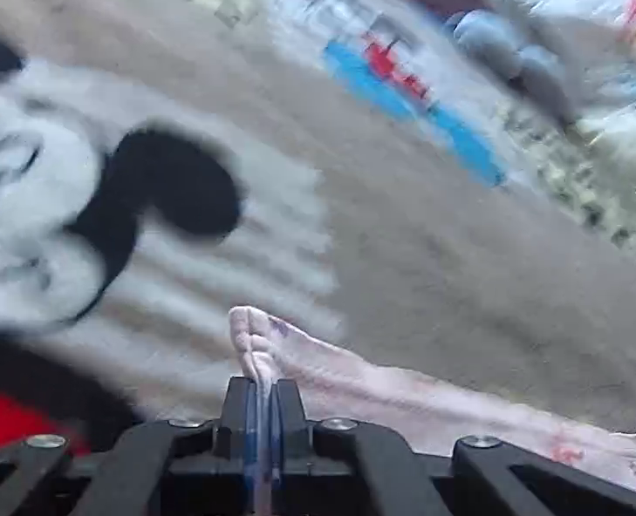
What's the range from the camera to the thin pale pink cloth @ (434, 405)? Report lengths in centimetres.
About 23.0 cm.
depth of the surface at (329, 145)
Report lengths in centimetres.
About 35.6 cm.
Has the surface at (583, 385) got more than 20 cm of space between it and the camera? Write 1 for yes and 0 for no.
1
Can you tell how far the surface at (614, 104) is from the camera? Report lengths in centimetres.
About 106.1 cm.
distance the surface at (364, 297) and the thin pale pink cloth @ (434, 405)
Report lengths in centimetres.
About 5.7 cm.
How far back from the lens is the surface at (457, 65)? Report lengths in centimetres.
About 79.2 cm.
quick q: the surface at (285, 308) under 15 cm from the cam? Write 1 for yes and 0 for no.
0
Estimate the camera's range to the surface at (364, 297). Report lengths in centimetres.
About 26.7 cm.
